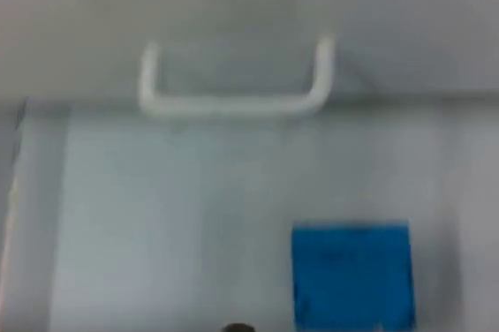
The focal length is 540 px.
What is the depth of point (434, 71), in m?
0.206
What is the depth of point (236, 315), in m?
0.298
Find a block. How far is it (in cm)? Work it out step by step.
Pixel: (352, 276)
Endpoints: (292, 279), (412, 279)
Apparent span = 412 - 292 = 120 px
True span ≈ 4.9 cm
Distance from the camera = focal length × true span / apparent span = 540 × 4.9 / 120 = 22.1 cm
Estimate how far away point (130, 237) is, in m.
0.325
